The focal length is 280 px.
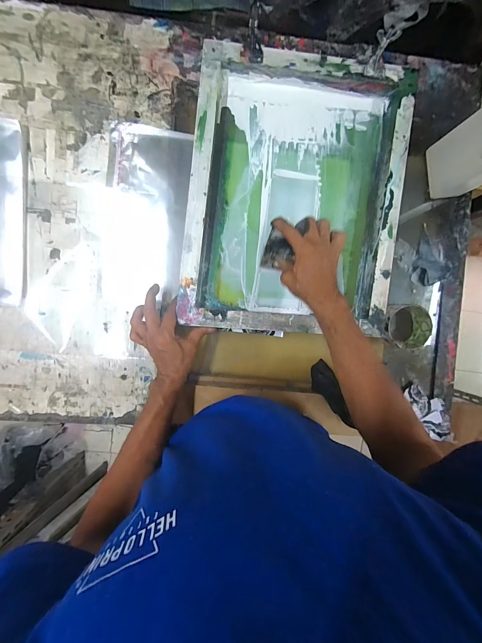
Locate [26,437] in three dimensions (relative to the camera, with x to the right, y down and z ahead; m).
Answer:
(-0.881, 0.473, 1.141)

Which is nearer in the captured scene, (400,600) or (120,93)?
(400,600)

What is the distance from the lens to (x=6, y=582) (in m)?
0.229

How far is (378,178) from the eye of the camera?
50.7 cm

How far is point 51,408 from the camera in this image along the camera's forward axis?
19.61 inches

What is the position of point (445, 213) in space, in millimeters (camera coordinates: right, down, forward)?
(388, -205, 528)

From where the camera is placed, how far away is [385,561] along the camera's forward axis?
0.160m

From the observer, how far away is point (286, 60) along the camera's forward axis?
0.456 metres

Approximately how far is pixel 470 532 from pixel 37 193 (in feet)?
2.249

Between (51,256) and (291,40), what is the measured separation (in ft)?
1.858

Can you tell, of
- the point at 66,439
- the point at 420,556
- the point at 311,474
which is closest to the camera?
the point at 420,556

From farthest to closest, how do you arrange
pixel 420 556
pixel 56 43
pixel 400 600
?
pixel 56 43 > pixel 420 556 > pixel 400 600

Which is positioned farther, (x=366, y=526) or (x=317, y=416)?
(x=317, y=416)

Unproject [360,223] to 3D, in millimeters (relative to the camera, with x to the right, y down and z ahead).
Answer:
(222, -181, 516)

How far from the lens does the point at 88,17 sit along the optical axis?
18.32 inches

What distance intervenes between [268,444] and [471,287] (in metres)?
1.726

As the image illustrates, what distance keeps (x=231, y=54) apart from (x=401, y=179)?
0.348m

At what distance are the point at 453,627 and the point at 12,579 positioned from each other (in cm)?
31.5

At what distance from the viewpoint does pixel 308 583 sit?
0.486ft

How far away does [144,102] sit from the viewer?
481 millimetres

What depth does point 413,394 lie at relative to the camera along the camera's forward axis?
1.766 ft

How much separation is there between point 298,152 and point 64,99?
41.1 cm

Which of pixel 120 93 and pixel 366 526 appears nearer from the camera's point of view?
pixel 366 526
